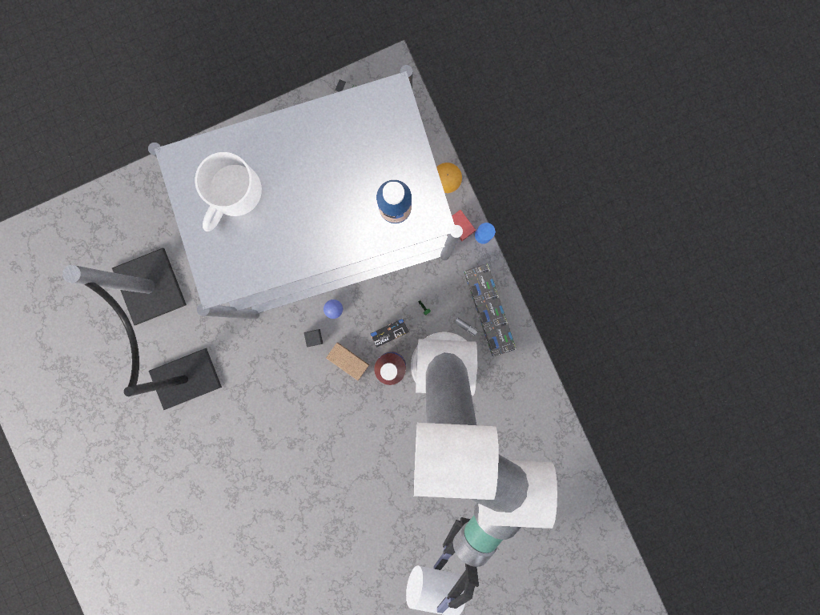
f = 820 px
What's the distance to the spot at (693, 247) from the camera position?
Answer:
2.42 m
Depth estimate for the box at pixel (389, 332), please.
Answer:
1.61 m
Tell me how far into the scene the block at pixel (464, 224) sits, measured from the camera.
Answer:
1.67 m
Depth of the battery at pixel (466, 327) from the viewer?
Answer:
1.68 m
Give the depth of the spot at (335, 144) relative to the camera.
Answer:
1.28 m
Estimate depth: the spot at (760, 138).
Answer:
2.43 m
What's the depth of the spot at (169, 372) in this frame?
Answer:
1.68 m
